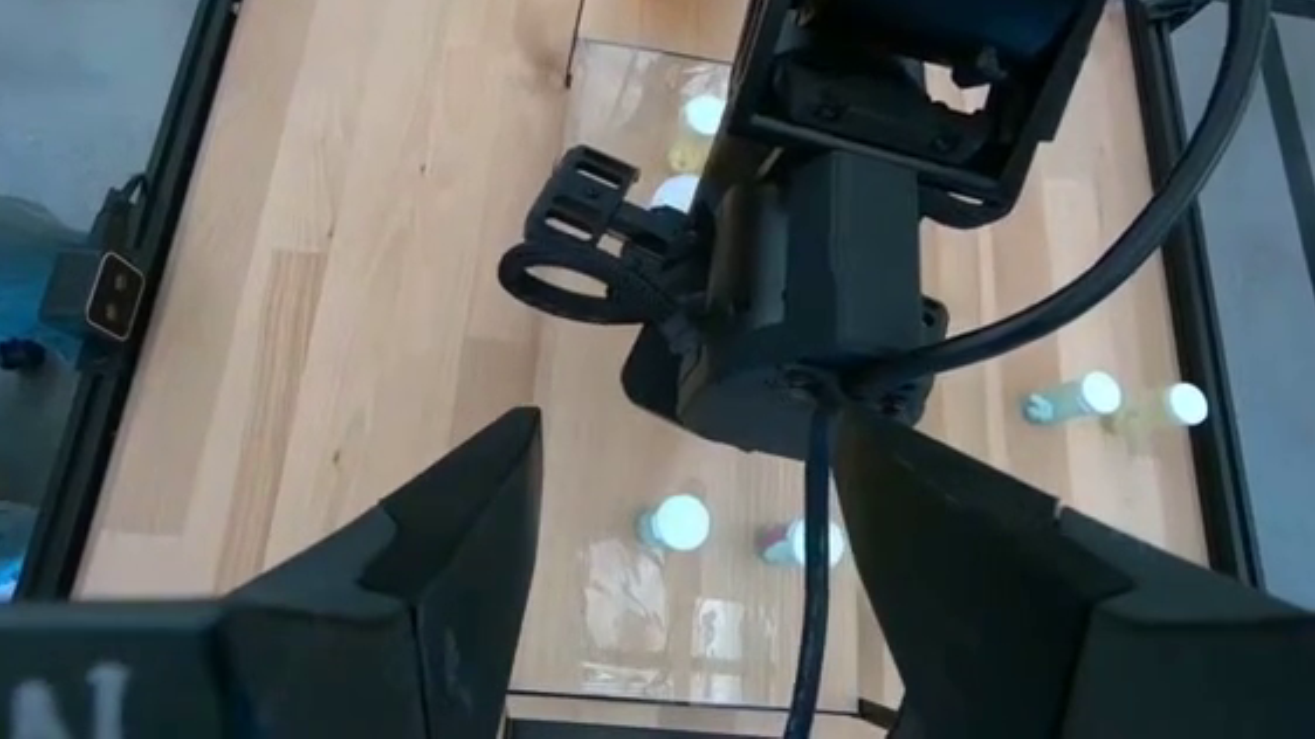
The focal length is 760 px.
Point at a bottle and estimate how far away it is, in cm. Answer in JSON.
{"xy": [1089, 398], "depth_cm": 47.4}
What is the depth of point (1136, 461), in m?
0.531
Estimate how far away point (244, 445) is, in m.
0.448
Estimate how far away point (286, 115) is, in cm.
51.5
